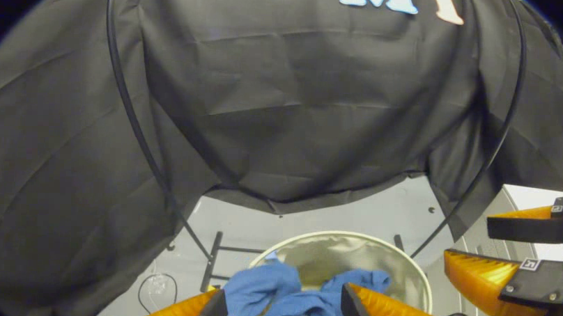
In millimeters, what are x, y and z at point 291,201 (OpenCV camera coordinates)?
(53, 256, 1132)

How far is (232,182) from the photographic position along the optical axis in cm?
115.2

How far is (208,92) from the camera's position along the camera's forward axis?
849mm

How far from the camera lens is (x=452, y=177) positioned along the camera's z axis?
40.04 inches

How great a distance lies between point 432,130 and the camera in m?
0.86

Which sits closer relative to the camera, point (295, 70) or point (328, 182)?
point (295, 70)

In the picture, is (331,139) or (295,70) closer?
(295,70)

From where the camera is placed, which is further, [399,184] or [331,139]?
[399,184]

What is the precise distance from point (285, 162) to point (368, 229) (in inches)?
21.51

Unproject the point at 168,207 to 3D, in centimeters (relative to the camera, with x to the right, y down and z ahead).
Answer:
(-58.7, 27.8, 102.7)

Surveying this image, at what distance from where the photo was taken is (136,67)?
2.464ft

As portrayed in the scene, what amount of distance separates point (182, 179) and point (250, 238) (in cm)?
48.7

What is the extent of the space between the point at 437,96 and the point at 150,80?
1256 mm

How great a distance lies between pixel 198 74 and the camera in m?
0.81

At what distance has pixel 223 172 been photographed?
3.650 ft

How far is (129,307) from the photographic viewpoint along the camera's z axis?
2.274 ft

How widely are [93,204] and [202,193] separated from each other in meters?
0.62

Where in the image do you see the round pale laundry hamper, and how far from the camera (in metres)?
[338, 236], 0.474 metres
